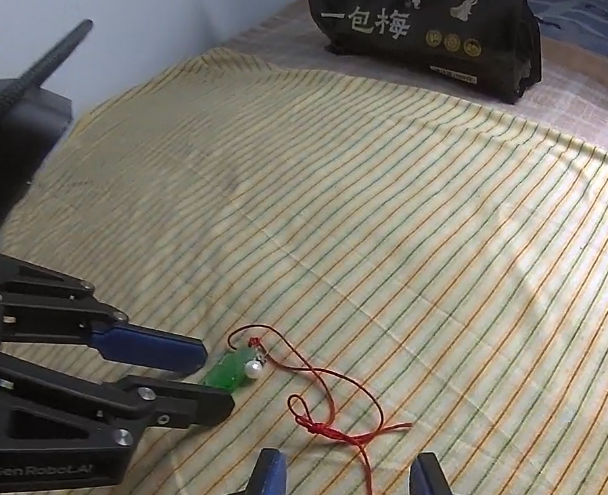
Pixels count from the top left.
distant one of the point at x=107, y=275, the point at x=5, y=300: The point at x=107, y=275
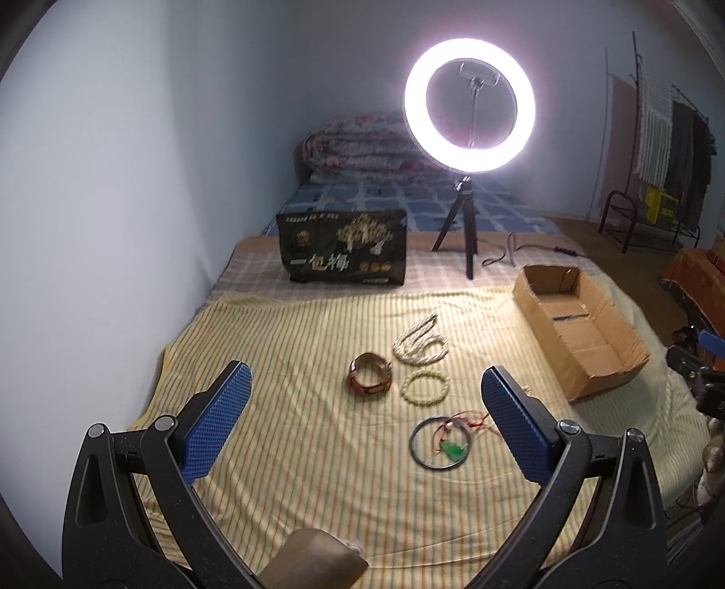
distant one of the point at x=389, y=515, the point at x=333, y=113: The point at x=333, y=113
